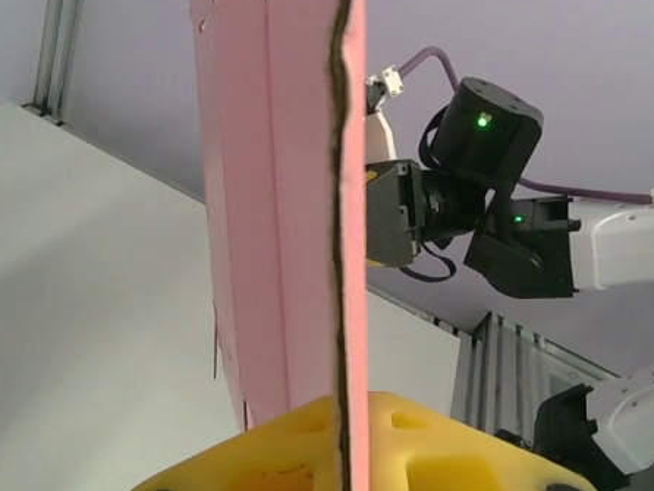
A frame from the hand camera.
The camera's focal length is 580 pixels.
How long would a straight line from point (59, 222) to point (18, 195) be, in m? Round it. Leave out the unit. 0.06
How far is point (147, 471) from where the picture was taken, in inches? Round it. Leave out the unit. 19
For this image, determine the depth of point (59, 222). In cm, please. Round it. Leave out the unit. 66
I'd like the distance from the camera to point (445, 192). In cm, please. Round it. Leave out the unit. 40
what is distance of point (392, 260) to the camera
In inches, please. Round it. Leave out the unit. 16
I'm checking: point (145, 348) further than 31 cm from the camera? Yep
